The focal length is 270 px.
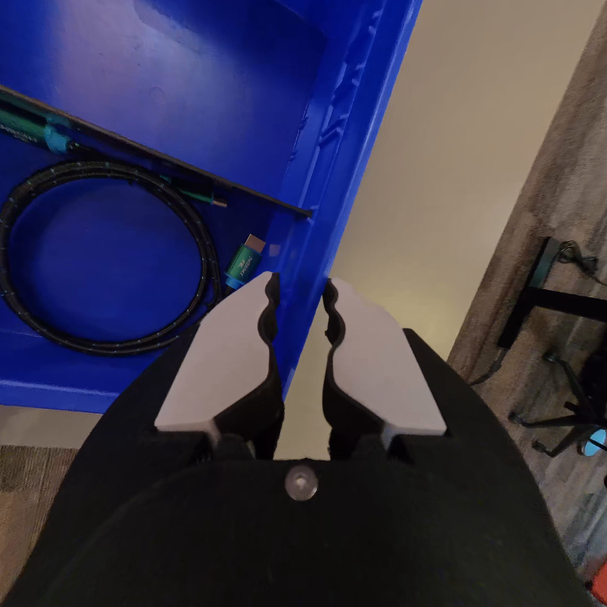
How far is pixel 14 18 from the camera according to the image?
140 mm

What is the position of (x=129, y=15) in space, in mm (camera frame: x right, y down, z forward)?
(-103, -171, 153)

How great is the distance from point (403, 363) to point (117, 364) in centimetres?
19.2

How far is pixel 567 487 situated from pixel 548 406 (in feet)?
2.924

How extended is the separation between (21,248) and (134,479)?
19.7 cm

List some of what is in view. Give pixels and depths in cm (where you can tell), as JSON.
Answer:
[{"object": "blue bin", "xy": [155, 85], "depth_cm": 16.5}, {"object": "coiled black braided HDMI cable", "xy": [97, 257]}, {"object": "green plug", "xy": [246, 260], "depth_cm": 19.8}]

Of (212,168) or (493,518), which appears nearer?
(493,518)

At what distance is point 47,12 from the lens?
0.143 metres

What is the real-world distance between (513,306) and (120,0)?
1.634m

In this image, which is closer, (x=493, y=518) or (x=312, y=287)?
(x=493, y=518)

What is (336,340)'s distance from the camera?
0.099 meters

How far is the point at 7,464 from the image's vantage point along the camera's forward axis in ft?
2.740

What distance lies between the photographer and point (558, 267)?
1336 millimetres

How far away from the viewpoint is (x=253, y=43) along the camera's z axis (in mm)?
175

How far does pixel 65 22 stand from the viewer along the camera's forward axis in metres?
0.146

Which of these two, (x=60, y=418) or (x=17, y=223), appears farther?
(x=60, y=418)

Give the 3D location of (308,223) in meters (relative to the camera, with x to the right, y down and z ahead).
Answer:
(0.003, -0.044, 0.145)

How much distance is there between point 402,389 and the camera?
7.2 centimetres
